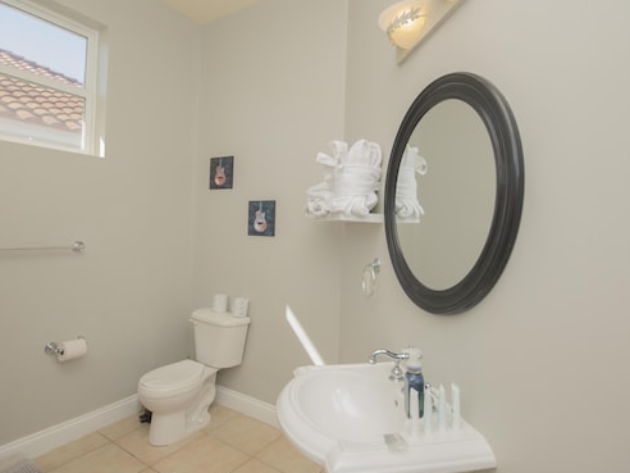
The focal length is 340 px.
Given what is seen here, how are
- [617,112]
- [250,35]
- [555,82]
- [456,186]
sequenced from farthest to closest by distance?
[250,35] → [456,186] → [555,82] → [617,112]

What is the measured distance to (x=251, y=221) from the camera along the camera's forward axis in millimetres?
2383

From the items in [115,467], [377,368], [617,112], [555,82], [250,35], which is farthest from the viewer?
[250,35]

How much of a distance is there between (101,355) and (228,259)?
99cm

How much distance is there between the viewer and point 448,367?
1014mm

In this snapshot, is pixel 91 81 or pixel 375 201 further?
pixel 91 81

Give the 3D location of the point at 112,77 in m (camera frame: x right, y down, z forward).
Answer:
(-1.34, -1.05, 2.14)

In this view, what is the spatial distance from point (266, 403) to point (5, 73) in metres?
2.51

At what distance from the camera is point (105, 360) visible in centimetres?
220

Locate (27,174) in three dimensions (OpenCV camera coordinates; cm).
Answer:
(-158, -34, 181)

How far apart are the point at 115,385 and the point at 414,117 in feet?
8.01

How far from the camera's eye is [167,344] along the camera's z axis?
254cm

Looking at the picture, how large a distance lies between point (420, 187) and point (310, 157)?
108 centimetres

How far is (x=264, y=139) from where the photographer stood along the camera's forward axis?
232 cm

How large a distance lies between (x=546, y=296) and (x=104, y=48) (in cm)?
271

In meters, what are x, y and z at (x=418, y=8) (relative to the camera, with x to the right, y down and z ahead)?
(0.35, -0.78, 1.12)

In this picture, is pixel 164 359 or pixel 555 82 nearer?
pixel 555 82

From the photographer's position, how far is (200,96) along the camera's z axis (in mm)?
2663

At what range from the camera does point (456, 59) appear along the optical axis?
100 cm

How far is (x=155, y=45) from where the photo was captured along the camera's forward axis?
2.37m

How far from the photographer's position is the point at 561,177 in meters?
0.68

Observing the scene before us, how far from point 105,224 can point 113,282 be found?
384mm

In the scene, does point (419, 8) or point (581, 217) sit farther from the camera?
point (419, 8)
